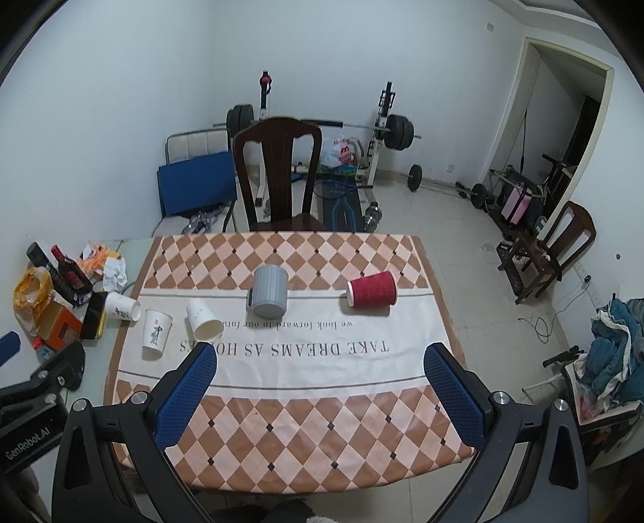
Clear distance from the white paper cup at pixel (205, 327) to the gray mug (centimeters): 6.5 centimeters
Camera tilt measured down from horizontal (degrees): 47°
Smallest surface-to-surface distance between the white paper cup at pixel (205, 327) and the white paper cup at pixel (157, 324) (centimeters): 5.0 centimeters
